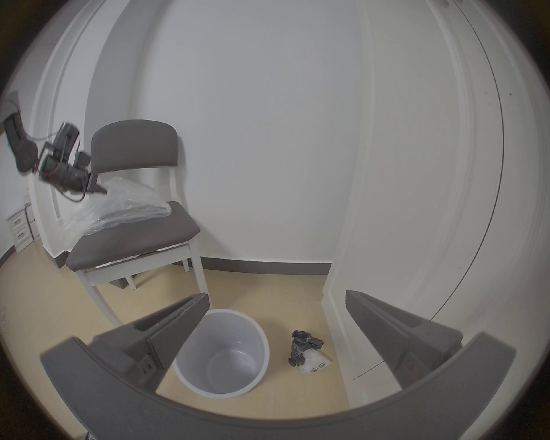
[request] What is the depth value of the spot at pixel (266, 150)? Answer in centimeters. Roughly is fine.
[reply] 59 cm
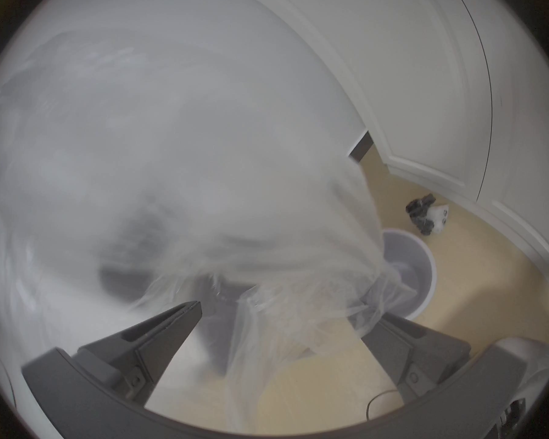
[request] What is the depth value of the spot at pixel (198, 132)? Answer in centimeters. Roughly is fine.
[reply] 48 cm
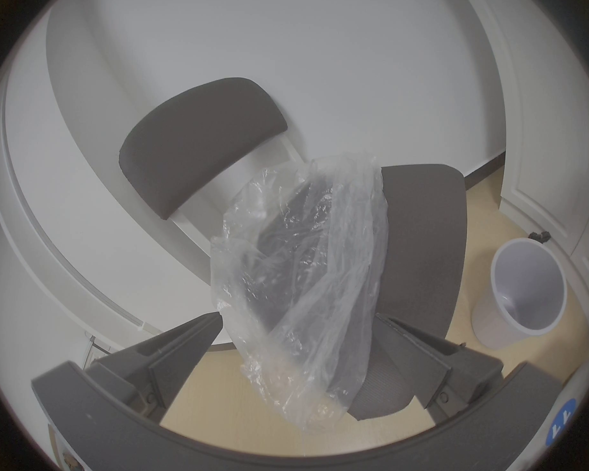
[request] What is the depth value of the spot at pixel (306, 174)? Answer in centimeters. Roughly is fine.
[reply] 32 cm
